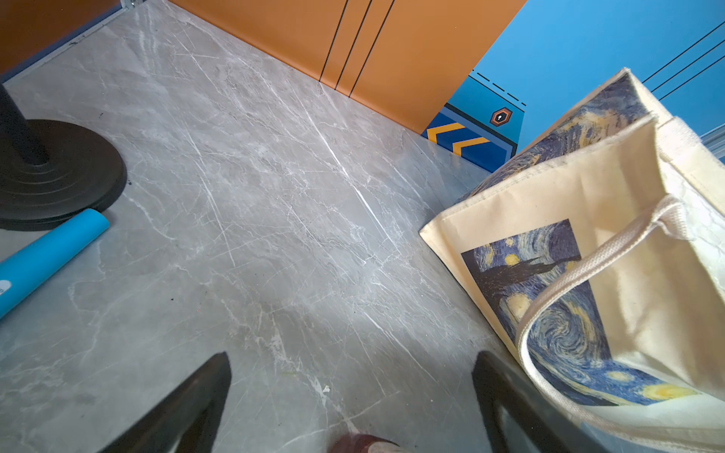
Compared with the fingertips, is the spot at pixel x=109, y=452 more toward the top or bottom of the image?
Bottom.

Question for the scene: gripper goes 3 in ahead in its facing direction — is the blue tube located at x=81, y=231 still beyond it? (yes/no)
Yes.

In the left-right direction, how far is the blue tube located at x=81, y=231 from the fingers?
Left by 24.0 cm.

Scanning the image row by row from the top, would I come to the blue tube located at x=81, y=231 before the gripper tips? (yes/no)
Yes.

